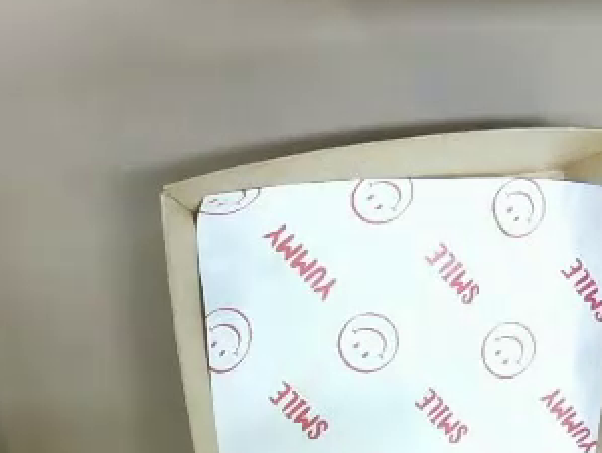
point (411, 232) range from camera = 209 millimetres.
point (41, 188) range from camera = 191 millimetres.
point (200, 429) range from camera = 193 millimetres.
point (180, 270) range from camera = 192 millimetres.
